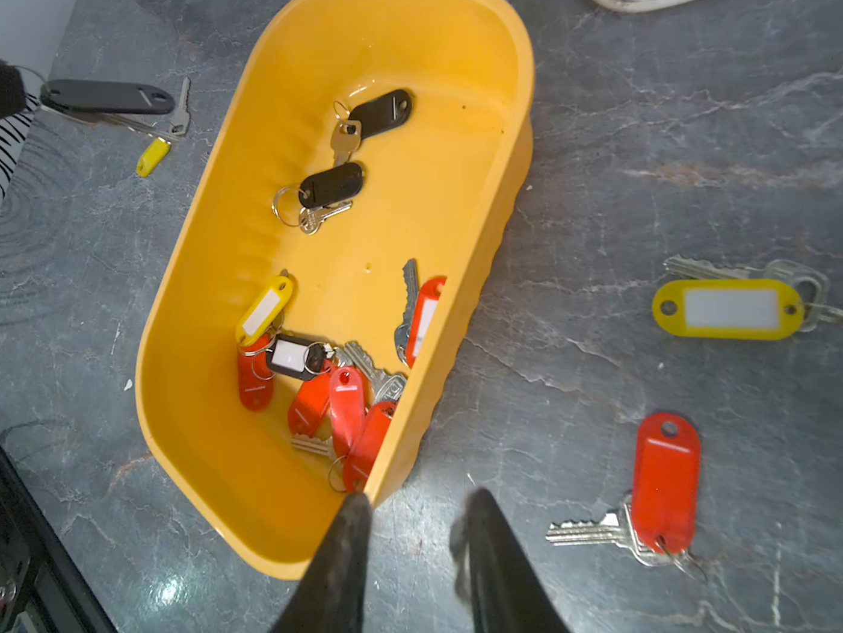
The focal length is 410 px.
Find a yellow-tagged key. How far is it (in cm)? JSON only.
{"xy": [700, 308], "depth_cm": 16.6}
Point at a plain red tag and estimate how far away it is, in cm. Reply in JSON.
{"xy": [664, 495], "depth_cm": 16.0}
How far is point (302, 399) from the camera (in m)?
0.241
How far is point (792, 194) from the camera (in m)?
0.161
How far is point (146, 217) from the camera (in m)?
0.357
